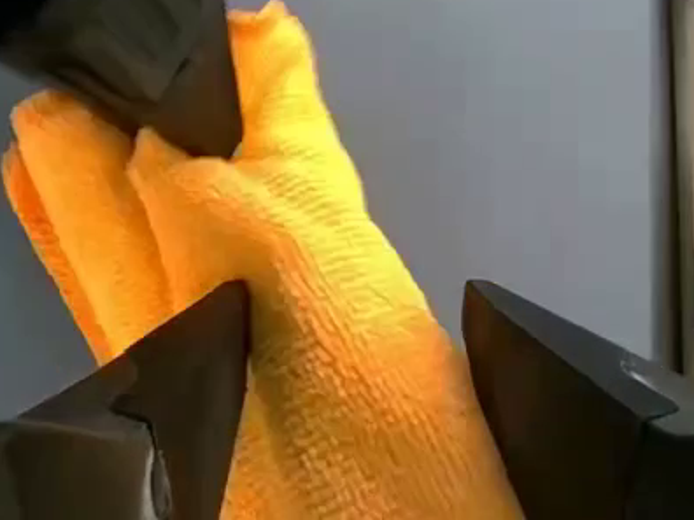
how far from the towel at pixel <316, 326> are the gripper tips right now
1.2 cm
